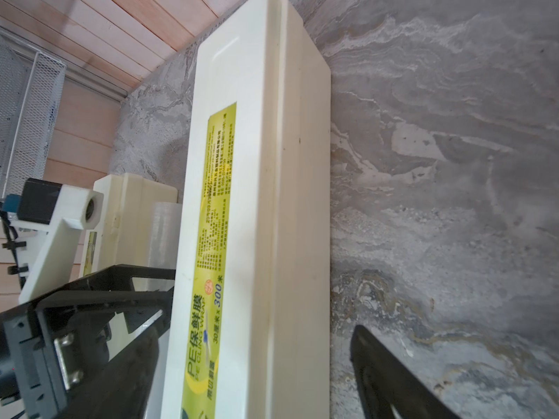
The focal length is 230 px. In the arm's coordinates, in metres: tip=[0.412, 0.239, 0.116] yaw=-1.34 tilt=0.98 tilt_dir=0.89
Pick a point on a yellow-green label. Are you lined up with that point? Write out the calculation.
Yellow-green label: pixel (198, 400)
Where the gripper would land if lowered vertically: (354, 312)
Gap right in the image ≈ -0.057 m
Gap up in the image ≈ -0.041 m
Image right, in the arm's axes = (cos(yaw), sin(yaw)) = (cos(-1.34), sin(-1.34)) = (0.229, -0.973)
Image up, in the arm's axes = (-sin(yaw), cos(yaw)) = (0.973, 0.229)
Move = gap right · image right + gap up · image up = -0.057 · (0.229, -0.973) + (-0.041) · (0.973, 0.229) = (-0.053, 0.046) m
New position = tip + move = (0.412, 0.239) + (-0.053, 0.046) = (0.359, 0.285) m
Length of the move = √((-0.053)² + 0.046²) = 0.070 m
Lined up (within 0.02 m)? 0.070 ≥ 0.02, so no
